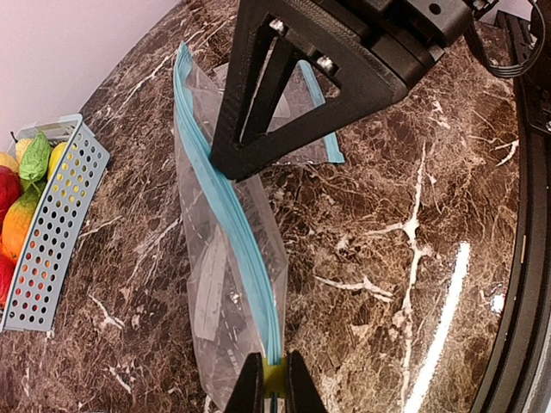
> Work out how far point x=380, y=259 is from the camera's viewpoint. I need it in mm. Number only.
246
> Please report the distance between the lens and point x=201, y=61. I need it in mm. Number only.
432
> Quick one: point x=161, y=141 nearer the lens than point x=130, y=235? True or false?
false
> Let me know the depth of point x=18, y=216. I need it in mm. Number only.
258
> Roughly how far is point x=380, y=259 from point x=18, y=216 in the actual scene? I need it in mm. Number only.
391
